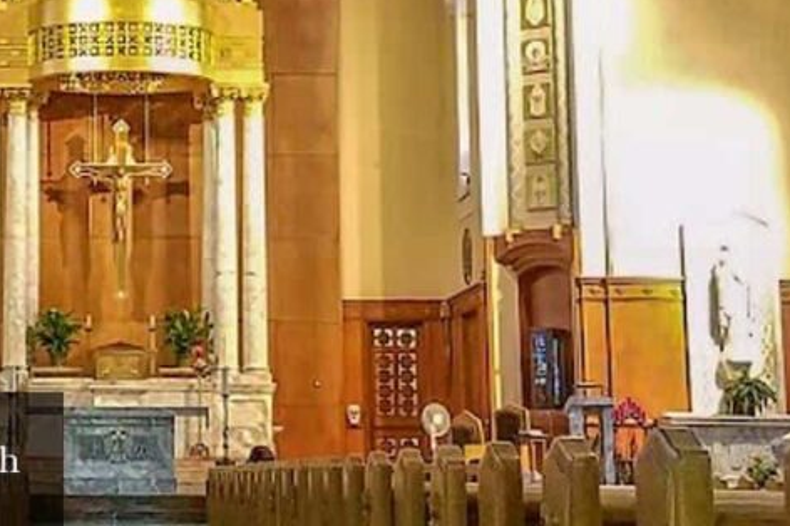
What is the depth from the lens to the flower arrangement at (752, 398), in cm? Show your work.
Opposite edges: (722, 397), (777, 397)
True size across the line of sight ~ 40.7 cm
Size in the image = 777 - 722 = 55 px
Focal length ~ 2090 px
Depth = focal length * true size / size in the image = 2090 * 40.7 / 55 = 1546.6 cm
